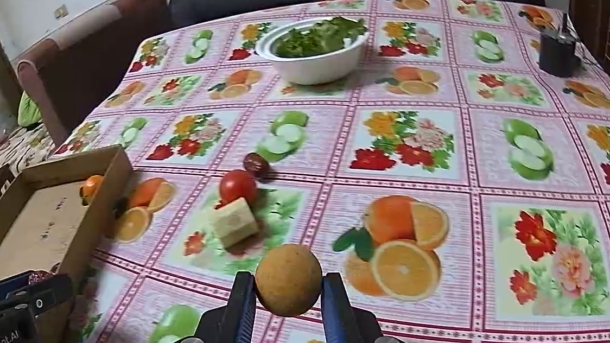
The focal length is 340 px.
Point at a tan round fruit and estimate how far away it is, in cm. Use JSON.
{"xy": [290, 272], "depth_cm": 11.2}
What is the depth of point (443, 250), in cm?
20.7
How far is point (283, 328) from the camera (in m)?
0.20
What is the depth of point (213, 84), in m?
0.49
